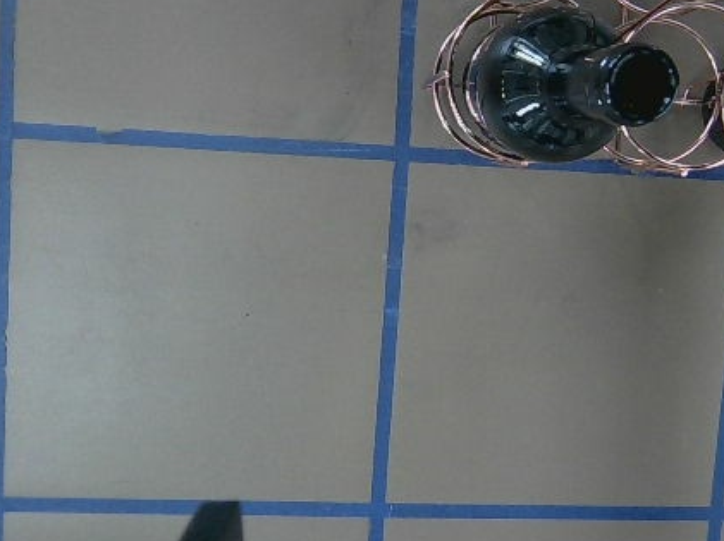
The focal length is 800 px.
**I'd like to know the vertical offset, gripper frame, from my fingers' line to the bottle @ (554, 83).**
Up by 9.7 cm

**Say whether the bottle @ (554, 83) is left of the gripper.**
No

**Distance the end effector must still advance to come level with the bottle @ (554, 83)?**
Roughly 18.1 cm

